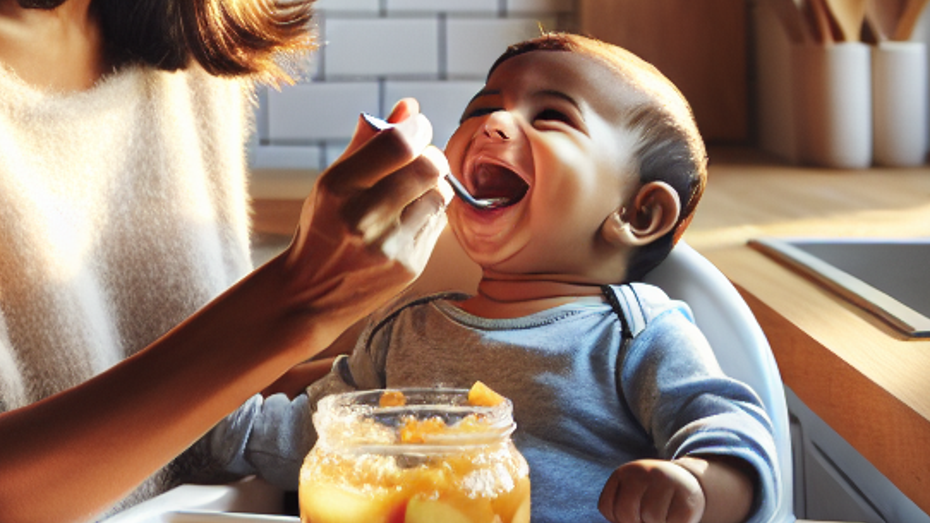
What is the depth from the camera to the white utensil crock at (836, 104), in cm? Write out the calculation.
Edges: (830, 42), (833, 167)
Real span across the line of sight ≈ 19.9 cm
Apparent span = √((833 − 830)² + (167 − 42)²) = 125 px
Focal length ≈ 1540 px
Depth = focal length × real span ÷ apparent span = 1540 × 19.9 ÷ 125 = 245.2 cm
